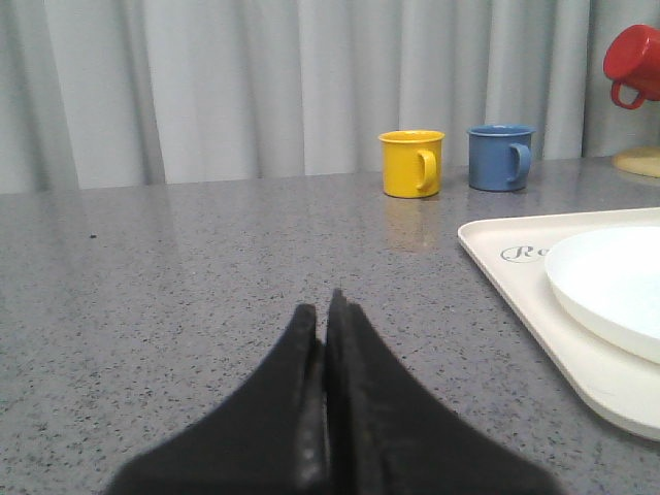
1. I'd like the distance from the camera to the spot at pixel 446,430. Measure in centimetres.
6.8 cm
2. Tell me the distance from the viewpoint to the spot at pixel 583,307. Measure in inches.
11.2 in
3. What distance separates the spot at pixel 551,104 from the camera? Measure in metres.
0.721 m
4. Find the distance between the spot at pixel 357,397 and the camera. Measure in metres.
0.078 m
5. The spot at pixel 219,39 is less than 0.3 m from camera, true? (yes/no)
no
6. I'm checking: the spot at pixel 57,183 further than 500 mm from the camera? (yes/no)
yes
